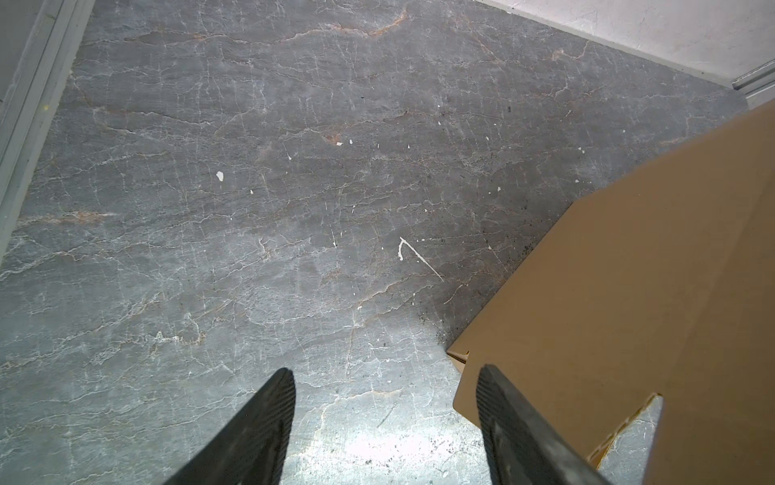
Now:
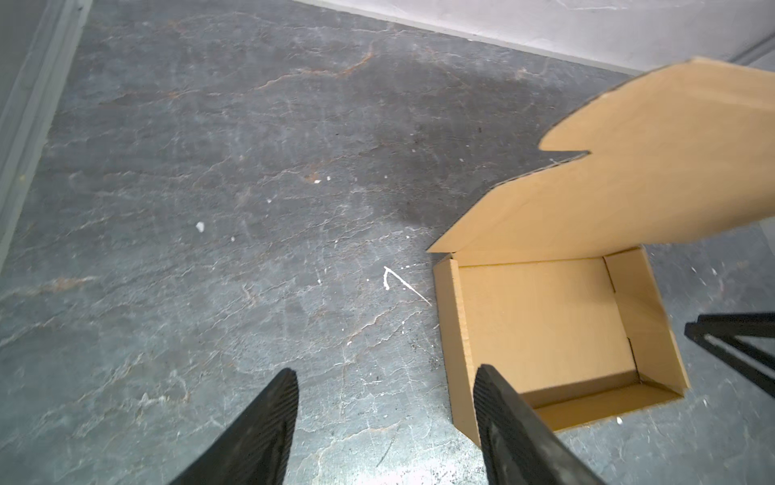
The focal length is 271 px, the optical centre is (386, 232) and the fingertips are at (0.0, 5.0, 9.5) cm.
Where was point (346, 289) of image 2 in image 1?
[360, 255]
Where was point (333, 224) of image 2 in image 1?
[352, 189]
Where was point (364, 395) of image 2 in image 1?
[370, 358]
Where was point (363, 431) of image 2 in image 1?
[367, 392]
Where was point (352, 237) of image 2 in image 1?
[370, 203]
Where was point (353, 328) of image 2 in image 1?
[364, 293]
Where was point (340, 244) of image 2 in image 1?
[357, 210]
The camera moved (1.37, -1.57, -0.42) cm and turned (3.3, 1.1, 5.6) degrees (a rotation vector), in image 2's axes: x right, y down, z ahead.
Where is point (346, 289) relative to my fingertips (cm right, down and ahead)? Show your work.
Match in image 1: (360, 255)
Lens distortion: small, but non-square pixels can throw off triangulation
Depth ≈ 30.2 cm
Right of the camera ≈ -4.5 cm
Down from the camera ≈ 6.0 cm
Offset = (right, down, depth) - fingertips = (-4.5, 6.0, 30.2) - (0.0, 5.0, 9.5) = (-4.5, 1.0, 20.7) cm
Between the fingers? no
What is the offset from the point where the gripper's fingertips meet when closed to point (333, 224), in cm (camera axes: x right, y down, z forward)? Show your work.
Match in image 1: (352, 189)
Lens distortion: small, but non-square pixels can throw off triangulation
Depth ≈ 31.9 cm
Right of the camera ≈ -6.3 cm
Down from the camera ≈ -0.8 cm
Offset = (right, down, depth) - fingertips = (-6.3, -0.8, 31.9) - (0.0, 5.0, 9.5) = (-6.3, -5.8, 22.4) cm
Between the fingers? no
